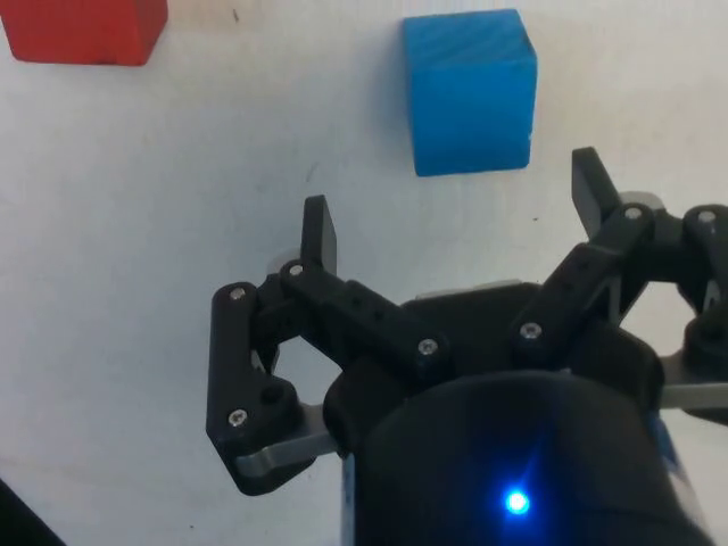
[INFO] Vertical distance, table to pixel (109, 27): 51 mm
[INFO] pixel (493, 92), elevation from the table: 52 mm
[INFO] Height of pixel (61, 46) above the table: 51 mm
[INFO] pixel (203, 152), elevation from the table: 0 mm
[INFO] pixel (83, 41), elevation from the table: 51 mm
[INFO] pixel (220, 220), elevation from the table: 0 mm
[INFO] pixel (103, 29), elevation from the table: 51 mm
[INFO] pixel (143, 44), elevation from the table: 46 mm
